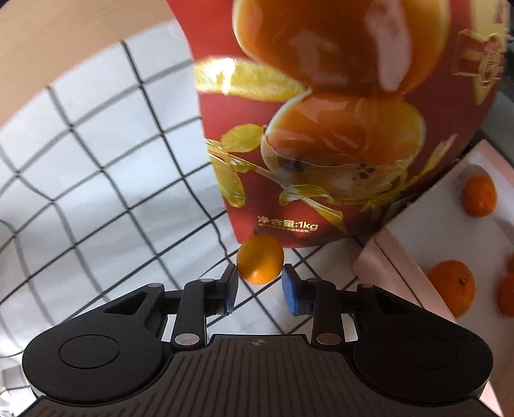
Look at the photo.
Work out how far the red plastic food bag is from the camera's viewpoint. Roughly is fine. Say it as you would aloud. Nine centimetres
